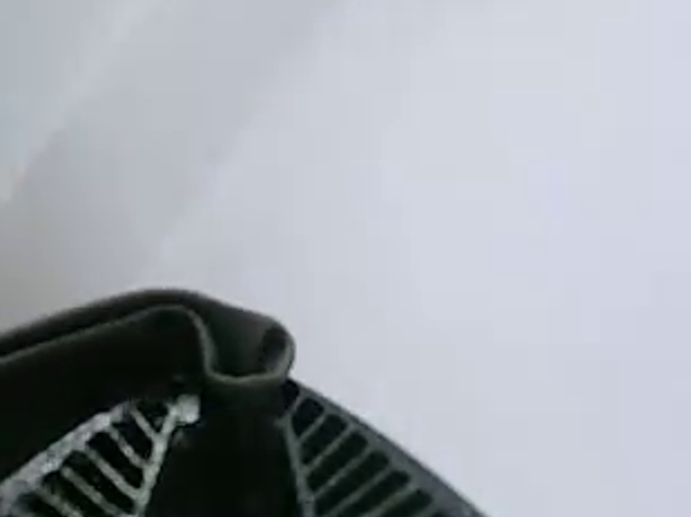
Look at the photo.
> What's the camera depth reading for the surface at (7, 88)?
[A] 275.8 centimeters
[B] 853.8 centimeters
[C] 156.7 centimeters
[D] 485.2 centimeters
[C]
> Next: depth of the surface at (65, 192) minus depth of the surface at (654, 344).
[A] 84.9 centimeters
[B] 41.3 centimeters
[A]
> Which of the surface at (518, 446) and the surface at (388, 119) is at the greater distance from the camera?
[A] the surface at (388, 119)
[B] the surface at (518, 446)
[A]
